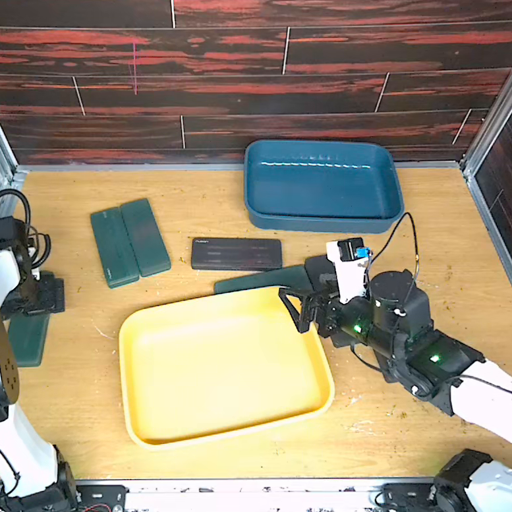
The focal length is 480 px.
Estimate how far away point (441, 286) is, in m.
1.009
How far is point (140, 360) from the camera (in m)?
0.898
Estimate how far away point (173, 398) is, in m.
0.875
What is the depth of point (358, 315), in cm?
68.6
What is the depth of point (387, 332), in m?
0.628
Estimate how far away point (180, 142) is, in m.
1.198
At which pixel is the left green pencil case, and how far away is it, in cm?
(116, 250), 104.4 cm
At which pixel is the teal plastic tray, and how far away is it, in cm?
(331, 188), 121.2 cm
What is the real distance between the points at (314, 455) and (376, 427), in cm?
12.3
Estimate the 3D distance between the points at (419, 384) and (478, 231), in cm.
65.1
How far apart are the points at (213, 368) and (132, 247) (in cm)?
31.4
